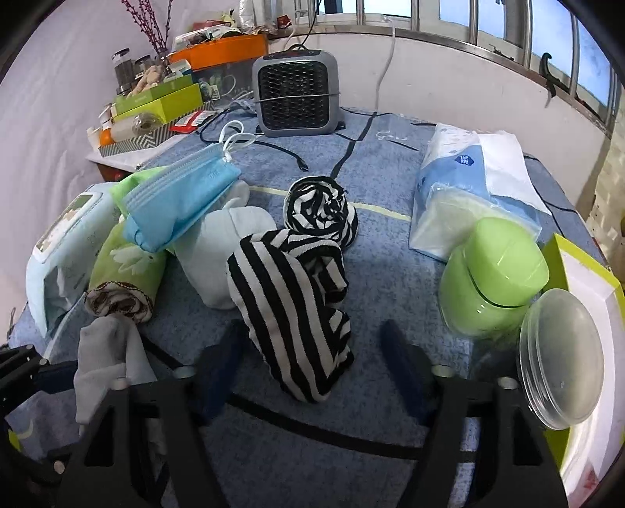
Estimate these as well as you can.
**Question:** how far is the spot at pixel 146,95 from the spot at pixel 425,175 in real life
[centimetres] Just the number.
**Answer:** 60.8

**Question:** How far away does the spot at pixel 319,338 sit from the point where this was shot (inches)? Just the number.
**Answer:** 3.7

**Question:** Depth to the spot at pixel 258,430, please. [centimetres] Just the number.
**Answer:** 9.3

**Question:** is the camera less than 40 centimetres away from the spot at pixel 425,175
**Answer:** Yes

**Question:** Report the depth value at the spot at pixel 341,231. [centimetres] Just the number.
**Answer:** 14.6

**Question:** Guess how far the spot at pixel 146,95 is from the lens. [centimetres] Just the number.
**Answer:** 36.1

